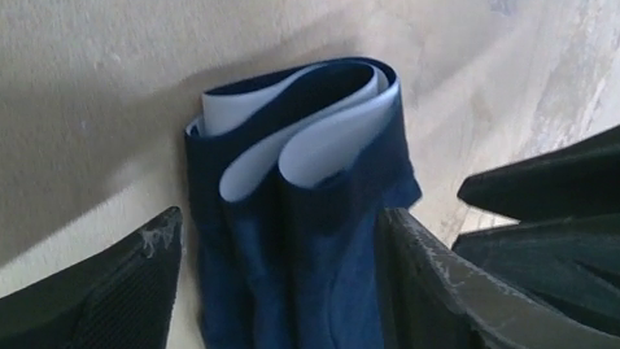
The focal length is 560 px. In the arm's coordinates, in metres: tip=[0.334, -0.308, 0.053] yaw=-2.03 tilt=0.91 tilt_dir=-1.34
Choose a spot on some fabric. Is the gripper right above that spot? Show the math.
Fabric: pixel (297, 158)
Where the gripper would land: (244, 197)
Error right in the picture ≈ 0.014 m
Error up in the picture ≈ 0.010 m
Picture right, in the arm's axes = (cos(yaw), sin(yaw)) = (cos(-2.03), sin(-2.03)) = (-0.443, -0.896)
Picture up, in the arm's axes = (-sin(yaw), cos(yaw)) = (0.896, -0.443)
Move = error right × picture right + error up × picture up = 0.014 × (-0.443, -0.896) + 0.010 × (0.896, -0.443) = (0.003, -0.017) m
Goal = tip + move = (0.334, -0.308) + (0.003, -0.017) = (0.337, -0.325) m
Distance to move = √(0.003² + (-0.017)²) = 0.017 m
Lined up (within 0.02 m)? 0.017 < 0.02, so yes
